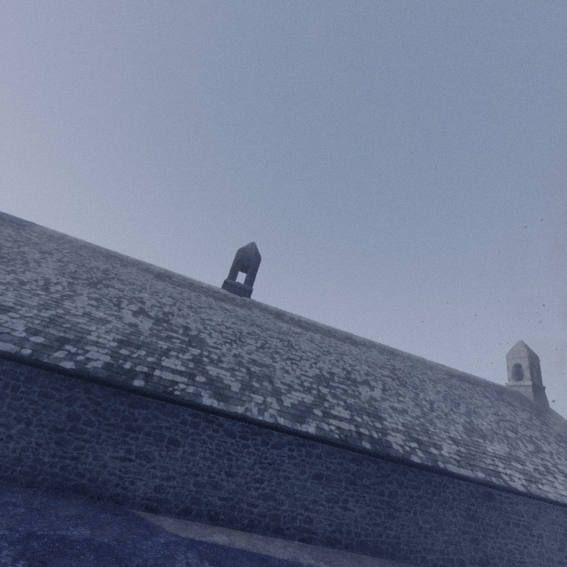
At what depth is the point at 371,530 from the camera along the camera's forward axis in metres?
9.16

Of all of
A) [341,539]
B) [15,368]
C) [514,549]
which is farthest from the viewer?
[514,549]

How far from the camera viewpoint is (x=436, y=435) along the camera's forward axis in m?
12.1

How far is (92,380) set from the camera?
8.21 meters

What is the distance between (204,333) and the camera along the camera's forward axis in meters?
12.5

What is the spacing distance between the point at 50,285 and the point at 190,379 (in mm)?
6950

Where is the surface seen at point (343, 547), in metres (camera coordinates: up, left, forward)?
(-8.17, -1.85, 8.76)

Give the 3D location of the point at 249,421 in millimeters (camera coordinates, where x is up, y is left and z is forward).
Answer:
(-4392, 1088, 9039)

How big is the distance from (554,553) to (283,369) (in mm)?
12184

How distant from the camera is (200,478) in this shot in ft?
27.2

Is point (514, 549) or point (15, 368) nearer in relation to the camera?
point (15, 368)

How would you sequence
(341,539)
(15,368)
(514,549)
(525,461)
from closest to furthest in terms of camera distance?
(15,368)
(341,539)
(514,549)
(525,461)

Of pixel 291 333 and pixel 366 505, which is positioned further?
pixel 291 333

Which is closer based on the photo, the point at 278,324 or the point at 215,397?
the point at 215,397

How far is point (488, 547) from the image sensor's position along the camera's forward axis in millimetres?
10078

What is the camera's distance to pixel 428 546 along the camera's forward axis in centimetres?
950

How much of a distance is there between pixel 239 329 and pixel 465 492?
1108 cm

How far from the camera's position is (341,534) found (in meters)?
8.87

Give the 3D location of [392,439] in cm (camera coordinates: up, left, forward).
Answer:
(-596, -417, 1081)

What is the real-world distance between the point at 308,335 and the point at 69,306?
11.4 m

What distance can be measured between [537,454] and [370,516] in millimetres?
10775

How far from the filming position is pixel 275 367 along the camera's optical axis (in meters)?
12.3

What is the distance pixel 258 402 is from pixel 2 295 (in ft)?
31.2
